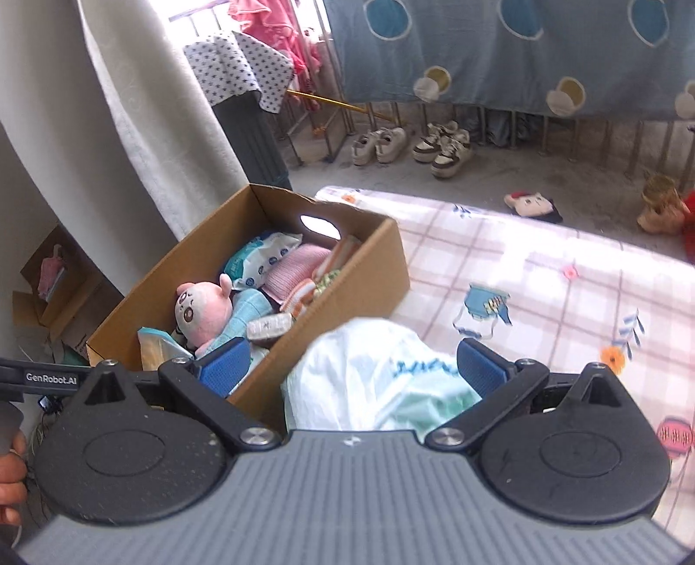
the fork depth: not visible
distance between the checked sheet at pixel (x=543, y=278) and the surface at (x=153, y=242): 95.6 cm
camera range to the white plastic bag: 23.2 cm
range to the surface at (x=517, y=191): 117.5 cm
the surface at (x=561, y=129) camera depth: 118.3 cm
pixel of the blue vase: not in frame
